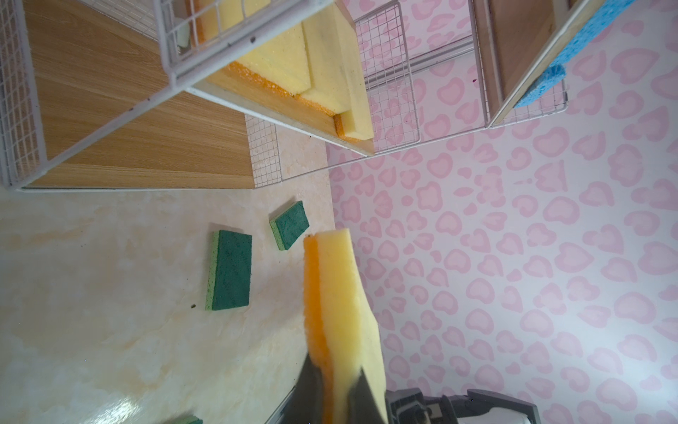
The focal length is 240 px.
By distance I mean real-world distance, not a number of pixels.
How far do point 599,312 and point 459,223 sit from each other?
0.369 meters

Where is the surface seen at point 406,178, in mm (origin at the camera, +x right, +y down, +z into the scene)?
(251, -102, 770)

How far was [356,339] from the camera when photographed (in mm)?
74

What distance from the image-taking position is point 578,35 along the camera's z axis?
0.431 ft

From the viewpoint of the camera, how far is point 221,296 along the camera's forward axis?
1.203 ft

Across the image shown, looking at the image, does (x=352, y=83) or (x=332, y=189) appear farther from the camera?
(x=332, y=189)

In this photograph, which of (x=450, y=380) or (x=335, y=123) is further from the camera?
(x=450, y=380)

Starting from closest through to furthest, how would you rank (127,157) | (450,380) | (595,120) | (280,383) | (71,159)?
(71,159) < (127,157) < (280,383) < (595,120) < (450,380)

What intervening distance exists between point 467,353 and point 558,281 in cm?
31.3

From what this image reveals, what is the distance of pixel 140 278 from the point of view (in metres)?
0.290

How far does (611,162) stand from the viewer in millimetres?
572

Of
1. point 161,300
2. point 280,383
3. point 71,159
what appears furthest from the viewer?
point 280,383

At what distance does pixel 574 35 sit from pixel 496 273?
0.702 metres

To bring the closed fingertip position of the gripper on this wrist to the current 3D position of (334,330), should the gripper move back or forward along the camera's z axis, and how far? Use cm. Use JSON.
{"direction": "back", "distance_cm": 1.9}

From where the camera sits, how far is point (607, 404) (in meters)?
0.594

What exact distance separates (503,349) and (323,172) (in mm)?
724

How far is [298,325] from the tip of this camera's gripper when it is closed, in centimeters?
51.7

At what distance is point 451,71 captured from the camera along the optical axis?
0.698 metres

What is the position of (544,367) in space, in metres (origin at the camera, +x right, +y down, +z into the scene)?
(0.586, 0.395, 0.644)

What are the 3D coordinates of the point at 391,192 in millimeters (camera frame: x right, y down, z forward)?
(208, -60, 793)

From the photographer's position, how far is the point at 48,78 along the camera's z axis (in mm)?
231

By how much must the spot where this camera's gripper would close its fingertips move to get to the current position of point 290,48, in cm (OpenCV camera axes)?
(-2.3, -14.2, 4.7)

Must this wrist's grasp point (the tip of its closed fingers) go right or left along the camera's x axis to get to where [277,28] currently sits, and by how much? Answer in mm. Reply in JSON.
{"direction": "left", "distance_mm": 18}

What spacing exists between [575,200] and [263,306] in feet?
2.607

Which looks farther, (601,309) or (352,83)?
(601,309)

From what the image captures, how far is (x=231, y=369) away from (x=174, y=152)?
330 mm

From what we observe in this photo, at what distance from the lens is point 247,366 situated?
41.7 centimetres
